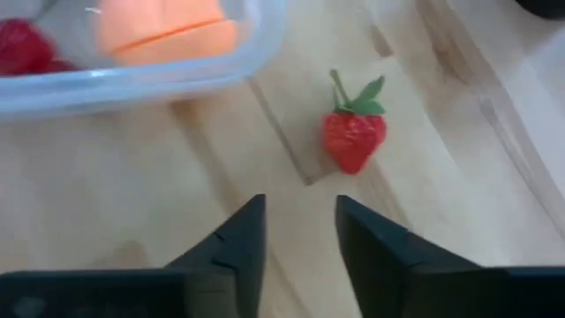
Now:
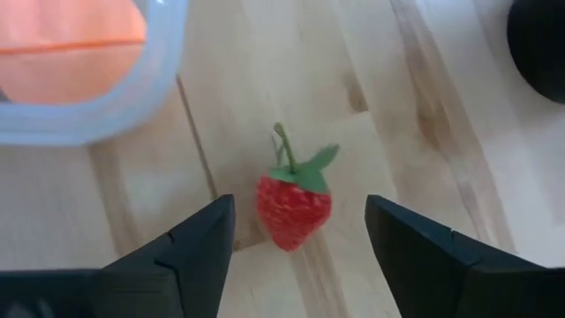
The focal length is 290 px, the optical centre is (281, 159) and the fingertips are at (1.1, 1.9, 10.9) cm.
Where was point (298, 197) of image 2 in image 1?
[361, 121]
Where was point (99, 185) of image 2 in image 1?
[193, 148]
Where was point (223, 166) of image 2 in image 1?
[288, 118]
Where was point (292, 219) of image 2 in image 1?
[358, 142]
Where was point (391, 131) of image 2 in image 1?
[415, 68]
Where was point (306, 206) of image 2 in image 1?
[370, 127]
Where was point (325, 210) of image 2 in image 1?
[382, 130]
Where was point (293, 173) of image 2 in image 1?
[350, 107]
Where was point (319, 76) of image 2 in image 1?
[348, 33]
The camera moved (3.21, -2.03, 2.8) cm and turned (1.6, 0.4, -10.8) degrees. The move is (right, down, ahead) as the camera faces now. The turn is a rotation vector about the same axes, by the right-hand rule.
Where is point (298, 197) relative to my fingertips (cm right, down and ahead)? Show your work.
Match in image 1: (361, 121)
Lens distortion: small
Corrected for the turn = (361, 121) rotated by (-1.6, -0.4, 10.8) degrees = (364, 145)
Disparity in x = 364 - 298 = 66 px
Pixels from centre = 364 - 281 = 83 px
Depth = (focal length * move right - pixels from centre * move ahead) / disparity = (290 * 3.21 - 83 * 2.8) / 66 = (930.9 - 232.4) / 66 = 698.5 / 66 = 10.6 cm
Right of the camera = (x - centre x) * depth / focal length = (298 - 281) * 10.6 / 290 = 0.6 cm
Down from the camera = (y - centre y) * depth / focal length = (197 - 159) * 10.6 / 290 = 1.4 cm
Offset = (right, down, depth) - fingertips = (0.6, 1.4, 10.6) - (1.1, 1.9, 10.9) = (-0.5, -0.5, -0.3) cm
If I closed now, would that point be between the fingertips? yes
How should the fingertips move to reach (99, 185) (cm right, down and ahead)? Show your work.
Match in image 1: (193, 148)
Lens distortion: small
Corrected for the turn = (193, 148) rotated by (-1.6, -0.4, 10.8) degrees = (194, 140)
Disparity in x = 194 - 99 = 95 px
Pixels from centre = 194 - 281 = -87 px
Depth = (focal length * move right - pixels from centre * move ahead) / disparity = (290 * 3.21 - (-87) * 2.8) / 95 = (930.9 - (-243.6)) / 95 = 1174.5 / 95 = 12.4 cm
Right of the camera = (x - centre x) * depth / focal length = (99 - 281) * 12.4 / 290 = -7.8 cm
Down from the camera = (y - centre y) * depth / focal length = (185 - 159) * 12.4 / 290 = 1.1 cm
Offset = (right, down, depth) - fingertips = (-7.8, 1.1, 12.4) - (1.1, 1.9, 10.9) = (-8.9, -0.8, 1.5) cm
If I closed now, would that point be between the fingertips? no
